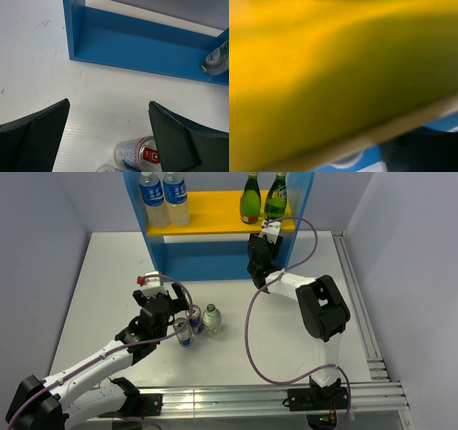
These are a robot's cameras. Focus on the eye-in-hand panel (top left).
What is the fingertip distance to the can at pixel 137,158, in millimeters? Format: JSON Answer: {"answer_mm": 81}
